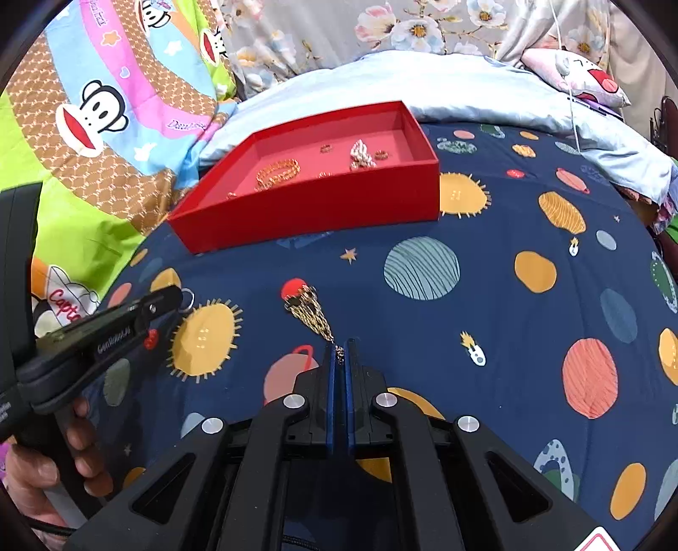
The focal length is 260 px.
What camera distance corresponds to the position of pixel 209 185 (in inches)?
10.47

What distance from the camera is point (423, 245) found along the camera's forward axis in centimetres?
17.3

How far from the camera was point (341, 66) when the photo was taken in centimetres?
82.5

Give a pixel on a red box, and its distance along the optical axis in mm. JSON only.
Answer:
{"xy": [318, 208], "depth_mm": 187}

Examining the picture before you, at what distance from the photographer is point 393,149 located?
0.289 metres

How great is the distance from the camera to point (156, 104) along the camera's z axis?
16.95 inches

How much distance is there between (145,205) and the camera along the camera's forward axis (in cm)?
34.1

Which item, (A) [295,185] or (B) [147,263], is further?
(B) [147,263]

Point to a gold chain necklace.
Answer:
[314,314]

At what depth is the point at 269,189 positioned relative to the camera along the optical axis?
0.578 ft

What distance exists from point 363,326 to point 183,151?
0.493m

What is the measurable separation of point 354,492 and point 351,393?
0.191ft

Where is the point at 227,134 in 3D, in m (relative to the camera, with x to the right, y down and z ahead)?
(-0.235, -0.313, 0.446)

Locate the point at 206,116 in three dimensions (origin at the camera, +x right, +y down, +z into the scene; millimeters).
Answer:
(-345, -435, 507)

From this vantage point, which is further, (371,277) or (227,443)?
(371,277)

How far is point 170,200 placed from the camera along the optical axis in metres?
0.377

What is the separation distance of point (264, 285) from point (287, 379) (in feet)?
0.253

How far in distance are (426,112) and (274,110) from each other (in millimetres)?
342

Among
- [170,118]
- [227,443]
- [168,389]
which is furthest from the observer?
[170,118]
